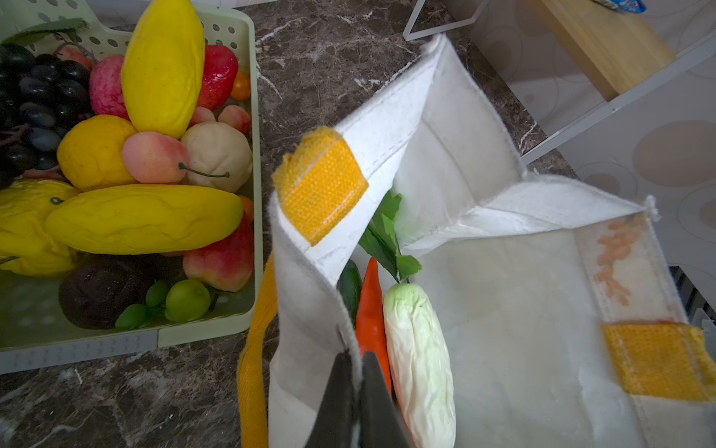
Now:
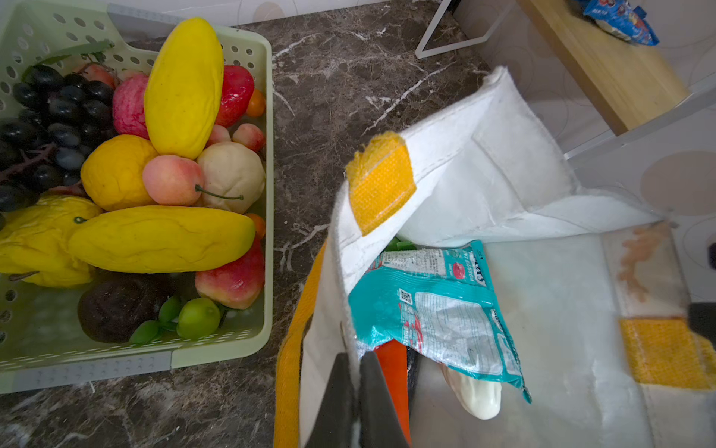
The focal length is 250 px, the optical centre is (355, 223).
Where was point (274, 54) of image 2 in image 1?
[259, 37]
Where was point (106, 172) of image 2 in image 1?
[83, 151]
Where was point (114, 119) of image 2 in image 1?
[91, 100]
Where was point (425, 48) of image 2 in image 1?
[413, 30]
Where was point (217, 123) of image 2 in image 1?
[201, 104]
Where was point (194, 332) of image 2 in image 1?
[183, 313]
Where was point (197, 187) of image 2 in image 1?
[181, 165]
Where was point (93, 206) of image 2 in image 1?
[72, 189]
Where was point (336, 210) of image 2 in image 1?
moved
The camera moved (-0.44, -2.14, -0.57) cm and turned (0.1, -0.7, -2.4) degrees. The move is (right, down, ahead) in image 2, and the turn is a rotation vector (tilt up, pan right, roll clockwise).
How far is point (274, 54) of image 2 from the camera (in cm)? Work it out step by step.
In image 1: (259, 37)
Lens distortion: small, but non-square pixels can throw off triangulation
Estimated depth ≈ 37.2 cm
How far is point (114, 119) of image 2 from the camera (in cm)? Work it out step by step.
In image 1: (91, 100)
Lens distortion: small, but non-square pixels can throw off triangulation
Estimated depth ≈ 23.0 cm
